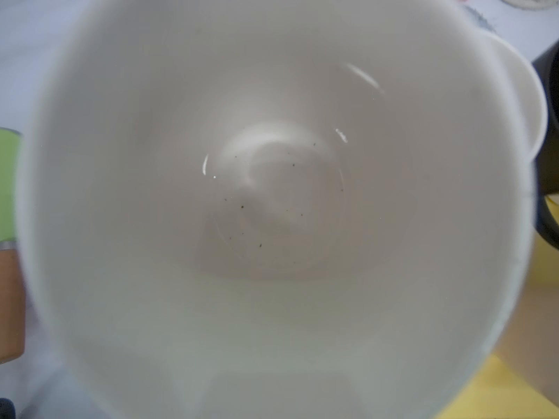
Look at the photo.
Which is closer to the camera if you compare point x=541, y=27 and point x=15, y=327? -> Point x=15, y=327
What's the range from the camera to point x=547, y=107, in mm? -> About 120 mm
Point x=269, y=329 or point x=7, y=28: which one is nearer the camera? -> Point x=269, y=329
